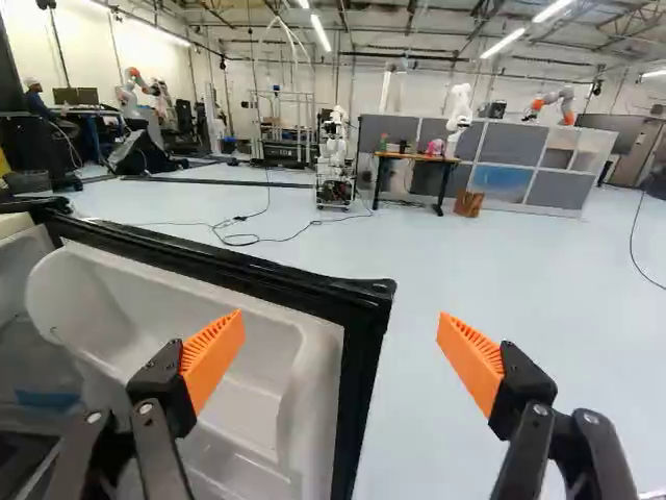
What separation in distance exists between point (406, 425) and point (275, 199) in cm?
329.2

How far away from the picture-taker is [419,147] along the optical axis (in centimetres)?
343.8

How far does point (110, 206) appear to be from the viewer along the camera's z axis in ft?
9.442

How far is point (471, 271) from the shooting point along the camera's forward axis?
6.661ft

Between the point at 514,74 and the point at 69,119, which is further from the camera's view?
the point at 514,74

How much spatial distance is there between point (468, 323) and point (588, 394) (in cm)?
56.7

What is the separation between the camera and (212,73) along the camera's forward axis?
7.275 meters

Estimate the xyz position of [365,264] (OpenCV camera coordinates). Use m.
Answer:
(0.185, 0.021, 2.028)

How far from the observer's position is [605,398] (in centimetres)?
105.8

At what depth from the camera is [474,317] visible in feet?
4.960

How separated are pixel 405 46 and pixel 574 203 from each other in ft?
19.700

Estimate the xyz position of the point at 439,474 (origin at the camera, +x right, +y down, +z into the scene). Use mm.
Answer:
(301, 664, 768)

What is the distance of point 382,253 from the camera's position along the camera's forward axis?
2.224 meters

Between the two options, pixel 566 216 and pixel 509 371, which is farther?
pixel 566 216

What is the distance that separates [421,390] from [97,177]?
5.664 meters

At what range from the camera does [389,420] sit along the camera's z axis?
90.7 centimetres

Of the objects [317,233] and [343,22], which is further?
[343,22]

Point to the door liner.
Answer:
(250, 391)
